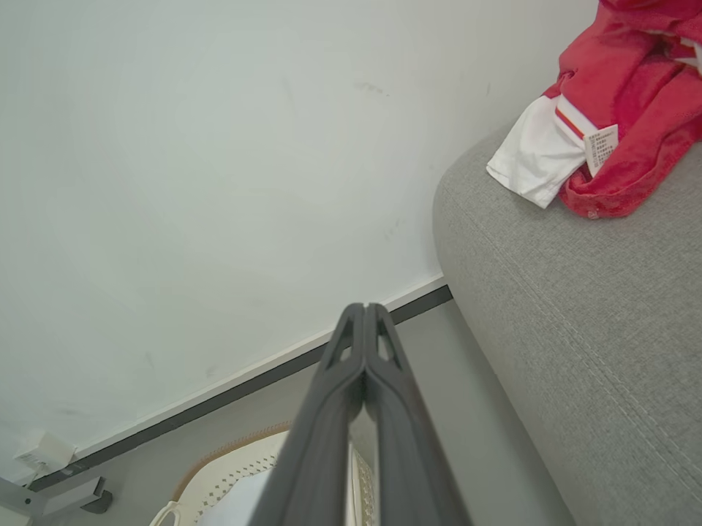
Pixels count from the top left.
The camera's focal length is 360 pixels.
**Quick one: the spot at (687, 372) or the spot at (666, 62), which is farther out from the camera?**
the spot at (666, 62)

**seat visible?**
yes

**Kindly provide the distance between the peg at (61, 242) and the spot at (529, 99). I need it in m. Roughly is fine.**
I don't see a peg.

